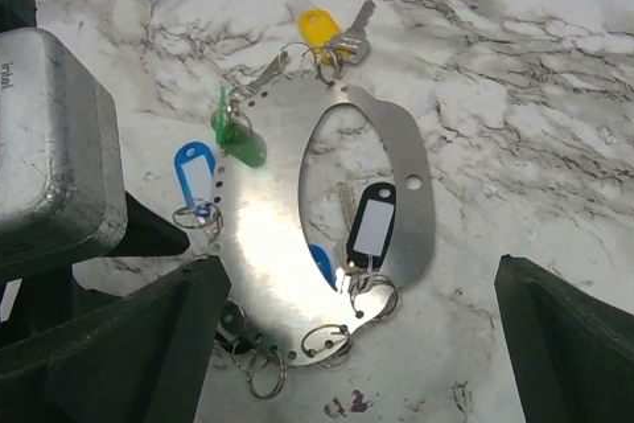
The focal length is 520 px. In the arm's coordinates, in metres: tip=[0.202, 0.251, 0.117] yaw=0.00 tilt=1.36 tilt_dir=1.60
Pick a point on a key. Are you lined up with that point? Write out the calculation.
Key: at (353, 41)
Spot straight below the gripper: (399, 350)
Error right in the picture ≈ -0.022 m
Error up in the picture ≈ 0.188 m
Picture right, in the arm's axes = (cos(yaw), sin(yaw)) = (cos(0.00), sin(0.00)) = (1.000, 0.000)
Picture up, in the arm's axes = (-sin(yaw), cos(yaw)) = (0.000, 1.000)
Move = error right * picture right + error up * picture up = -0.022 * (1.000, 0.000) + 0.188 * (0.000, 1.000) = (-0.022, 0.188) m
Goal = tip + move = (0.202, 0.251) + (-0.022, 0.188) = (0.180, 0.439) m
Distance to move = sqrt((-0.022)^2 + 0.188^2) = 0.189 m
Lined up (within 0.02 m)? 0.189 >= 0.02, so no
